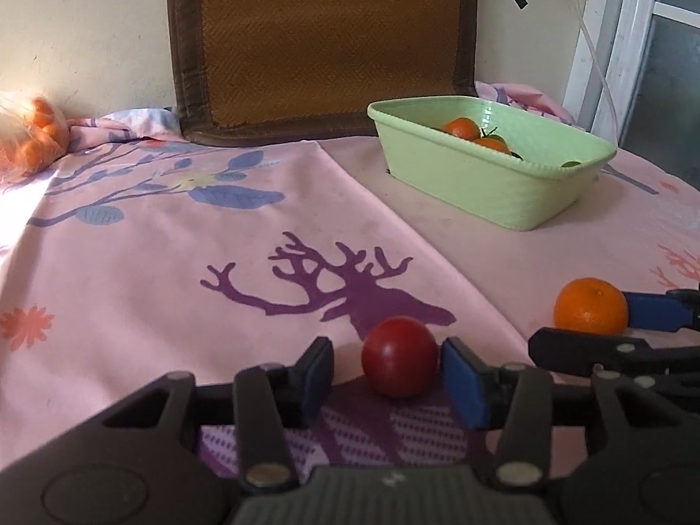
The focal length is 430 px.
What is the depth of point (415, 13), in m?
0.464
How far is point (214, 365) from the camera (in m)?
0.151
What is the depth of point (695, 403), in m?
0.093
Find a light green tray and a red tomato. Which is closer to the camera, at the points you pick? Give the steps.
Light green tray: at (491, 185), depth ≈ 26.3 cm
Red tomato: at (400, 354), depth ≈ 13.9 cm
Comparison: 13.9 < 26.3
Closer: red tomato
